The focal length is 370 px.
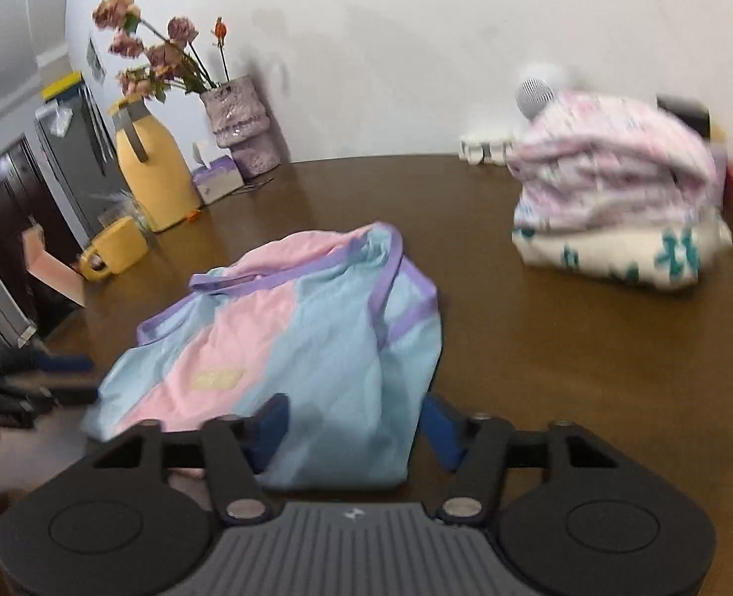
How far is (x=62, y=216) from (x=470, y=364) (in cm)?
480.7

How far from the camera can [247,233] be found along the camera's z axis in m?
0.499

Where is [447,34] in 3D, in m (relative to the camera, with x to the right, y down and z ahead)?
(0.113, -0.362, 0.406)

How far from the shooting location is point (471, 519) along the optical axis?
0.170 ft

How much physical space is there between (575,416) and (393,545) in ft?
0.481

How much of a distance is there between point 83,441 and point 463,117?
1.970 feet

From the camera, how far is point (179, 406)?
22.0 cm

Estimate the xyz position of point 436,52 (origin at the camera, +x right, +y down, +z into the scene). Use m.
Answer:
(0.101, -0.350, 0.437)

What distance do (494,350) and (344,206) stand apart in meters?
0.315

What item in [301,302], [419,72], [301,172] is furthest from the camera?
[301,172]

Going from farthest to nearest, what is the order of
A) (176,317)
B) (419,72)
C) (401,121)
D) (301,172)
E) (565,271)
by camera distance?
1. (301,172)
2. (401,121)
3. (419,72)
4. (176,317)
5. (565,271)

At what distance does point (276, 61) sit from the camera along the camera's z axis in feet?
2.152

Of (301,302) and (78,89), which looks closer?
(301,302)

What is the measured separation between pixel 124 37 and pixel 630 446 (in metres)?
0.968

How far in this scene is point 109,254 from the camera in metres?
0.570

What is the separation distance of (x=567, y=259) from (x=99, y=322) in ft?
1.870

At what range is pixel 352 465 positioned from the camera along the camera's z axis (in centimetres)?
15.2

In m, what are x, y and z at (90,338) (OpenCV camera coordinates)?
(-0.378, 0.052, 0.403)

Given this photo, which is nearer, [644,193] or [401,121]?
[644,193]

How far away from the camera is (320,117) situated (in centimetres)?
68.2

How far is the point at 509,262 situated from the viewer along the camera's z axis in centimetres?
26.8

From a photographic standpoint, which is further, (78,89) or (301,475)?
(78,89)

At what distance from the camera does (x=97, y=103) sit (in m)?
2.018
